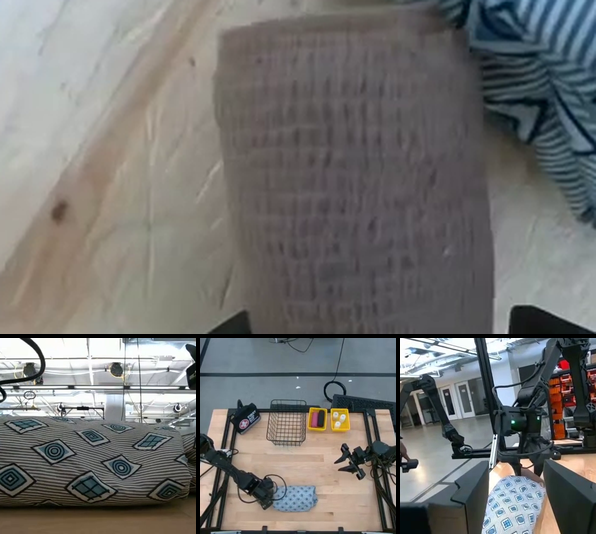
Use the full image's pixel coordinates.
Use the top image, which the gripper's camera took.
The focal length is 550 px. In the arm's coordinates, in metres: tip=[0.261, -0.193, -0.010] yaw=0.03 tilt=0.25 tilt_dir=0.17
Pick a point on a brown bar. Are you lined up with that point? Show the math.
Brown bar: pixel (359, 241)
Spot straight below the gripper: (388, 324)
Error right in the picture: about -0.011 m
Error up in the picture: about 0.025 m
Picture right, in the arm's axes = (cos(yaw), sin(yaw)) = (cos(0.03), sin(0.03)) = (1.000, 0.030)
Picture up, in the arm's axes = (-sin(yaw), cos(yaw)) = (-0.030, 1.000)
Move = error right * picture right + error up * picture up = -0.011 * (1.000, 0.030) + 0.025 * (-0.030, 1.000) = (-0.012, 0.025) m
New position = tip + move = (0.261, -0.193) + (-0.012, 0.025) = (0.249, -0.168) m
Distance to move = sqrt((-0.012)^2 + 0.025^2) = 0.028 m
Lined up (within 0.02 m)? 0.028 >= 0.02, so no
